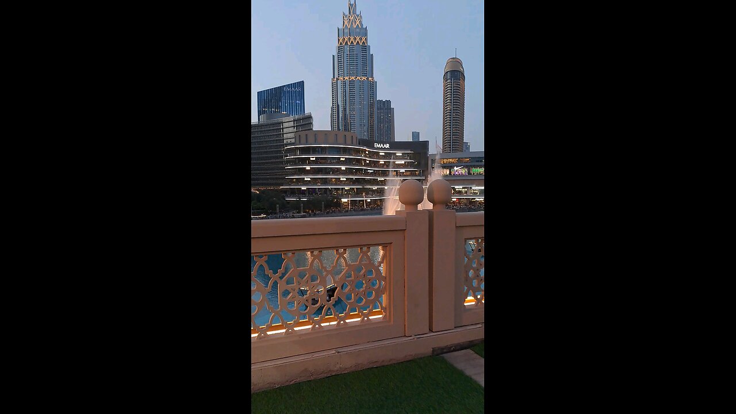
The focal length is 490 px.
the railing post at x=415, y=258 distance from viewpoint: 3.94 m.
estimated width of the railing post at x=415, y=258: 0.20 m.
the railing post at x=415, y=258 len: 1.25 m.
